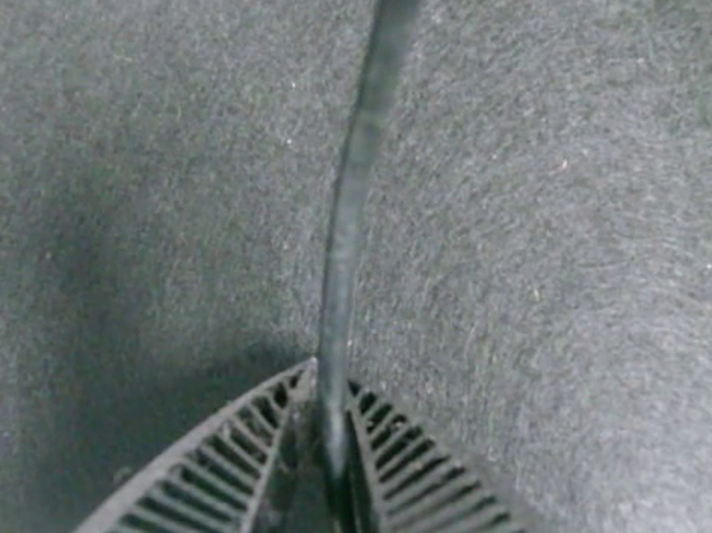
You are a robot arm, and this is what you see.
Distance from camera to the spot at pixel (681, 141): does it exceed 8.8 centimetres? yes
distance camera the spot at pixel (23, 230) 18.1 centimetres
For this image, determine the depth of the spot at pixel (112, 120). 18.0 centimetres
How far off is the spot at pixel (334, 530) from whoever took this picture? 13.6 centimetres
